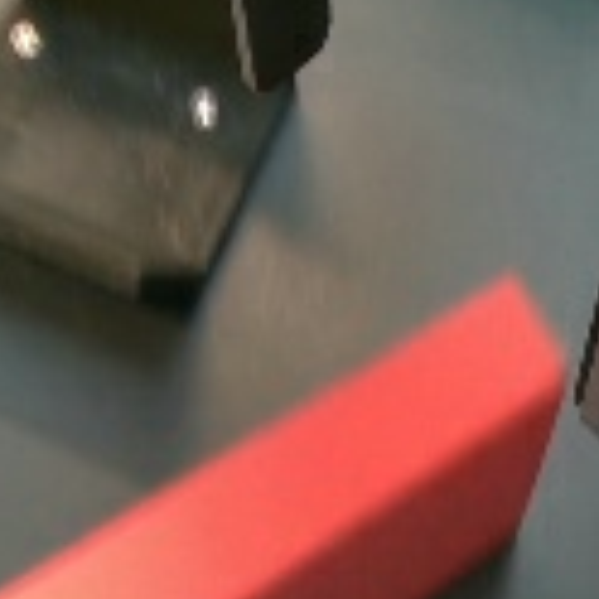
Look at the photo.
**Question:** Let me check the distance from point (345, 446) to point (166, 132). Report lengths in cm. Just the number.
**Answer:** 15.3

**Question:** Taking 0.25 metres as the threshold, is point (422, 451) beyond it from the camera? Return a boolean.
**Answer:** False

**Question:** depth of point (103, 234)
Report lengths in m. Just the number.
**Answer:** 0.262

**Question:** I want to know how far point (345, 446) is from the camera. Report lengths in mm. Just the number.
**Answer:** 158

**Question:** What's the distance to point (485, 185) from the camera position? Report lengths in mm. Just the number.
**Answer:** 272

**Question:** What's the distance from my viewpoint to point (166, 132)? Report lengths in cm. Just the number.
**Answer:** 28.3

